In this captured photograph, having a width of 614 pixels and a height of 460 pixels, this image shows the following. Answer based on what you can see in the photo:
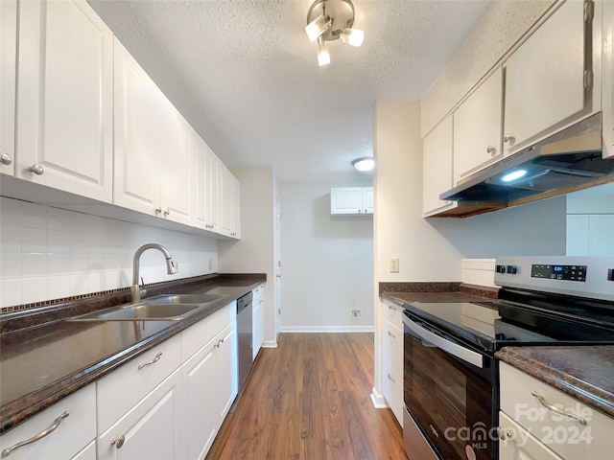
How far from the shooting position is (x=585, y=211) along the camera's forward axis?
4.94 ft

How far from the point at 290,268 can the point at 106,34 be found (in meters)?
3.34

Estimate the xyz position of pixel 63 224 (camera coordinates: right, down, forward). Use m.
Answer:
(-1.18, -0.03, 1.21)

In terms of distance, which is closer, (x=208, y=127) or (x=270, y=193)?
(x=208, y=127)

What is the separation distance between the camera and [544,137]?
1.02 m

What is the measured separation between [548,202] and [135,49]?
2.94m

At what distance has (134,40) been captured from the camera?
4.60 ft

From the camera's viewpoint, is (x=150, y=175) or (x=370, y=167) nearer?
(x=150, y=175)

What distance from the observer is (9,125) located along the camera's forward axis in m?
0.71

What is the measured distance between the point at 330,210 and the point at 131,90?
2.99 m

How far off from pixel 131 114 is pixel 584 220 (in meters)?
2.60

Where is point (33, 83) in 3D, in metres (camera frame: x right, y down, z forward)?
(-0.85, -0.45, 0.78)

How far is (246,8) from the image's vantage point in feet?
4.04

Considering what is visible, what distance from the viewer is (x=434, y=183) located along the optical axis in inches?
71.7

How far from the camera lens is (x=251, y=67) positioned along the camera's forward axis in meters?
1.61

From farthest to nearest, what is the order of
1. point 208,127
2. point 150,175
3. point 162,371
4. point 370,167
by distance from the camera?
point 370,167 → point 208,127 → point 150,175 → point 162,371

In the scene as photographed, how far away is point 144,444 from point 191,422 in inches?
15.9

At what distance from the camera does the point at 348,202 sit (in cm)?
379

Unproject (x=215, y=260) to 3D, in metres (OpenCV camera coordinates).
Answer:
(-1.19, 0.39, 3.26)

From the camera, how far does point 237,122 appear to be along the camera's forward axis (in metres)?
2.27

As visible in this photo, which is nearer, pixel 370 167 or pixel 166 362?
pixel 166 362

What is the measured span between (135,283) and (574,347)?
2.03 metres

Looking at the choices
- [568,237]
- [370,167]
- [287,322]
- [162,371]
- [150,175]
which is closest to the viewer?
[162,371]
